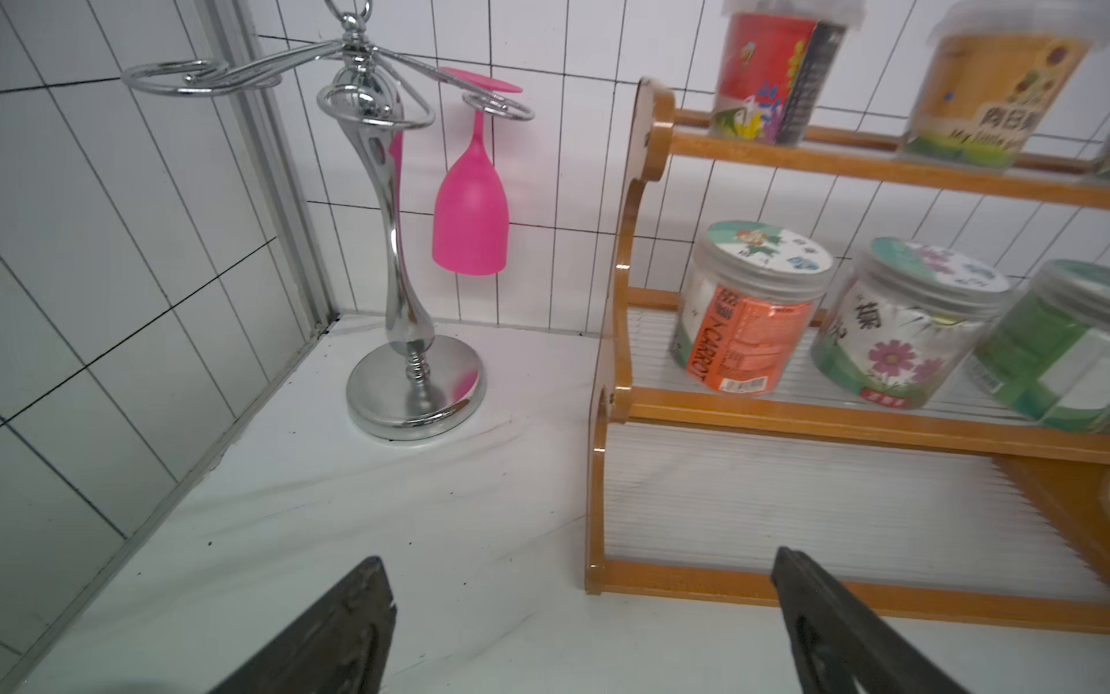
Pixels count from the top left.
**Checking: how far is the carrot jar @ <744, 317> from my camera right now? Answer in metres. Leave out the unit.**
0.229

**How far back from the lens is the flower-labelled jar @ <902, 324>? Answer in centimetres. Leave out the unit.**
23.3

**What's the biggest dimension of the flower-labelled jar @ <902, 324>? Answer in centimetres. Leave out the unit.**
10.8

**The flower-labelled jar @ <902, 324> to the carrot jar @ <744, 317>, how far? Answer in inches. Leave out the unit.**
3.8

